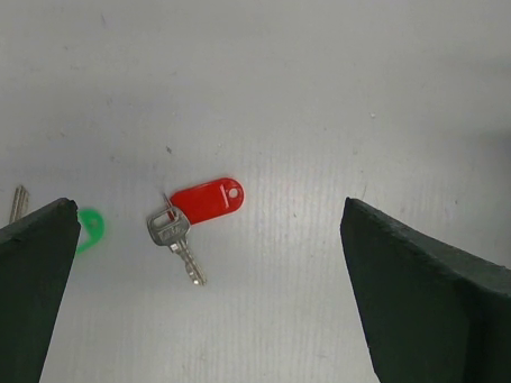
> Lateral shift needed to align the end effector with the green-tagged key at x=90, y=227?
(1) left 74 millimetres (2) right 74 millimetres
(1) left 74 millimetres
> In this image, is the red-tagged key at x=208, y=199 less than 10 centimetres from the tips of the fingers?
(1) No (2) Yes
(1) No
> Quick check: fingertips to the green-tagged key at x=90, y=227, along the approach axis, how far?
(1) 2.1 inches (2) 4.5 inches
(1) 2.1 inches
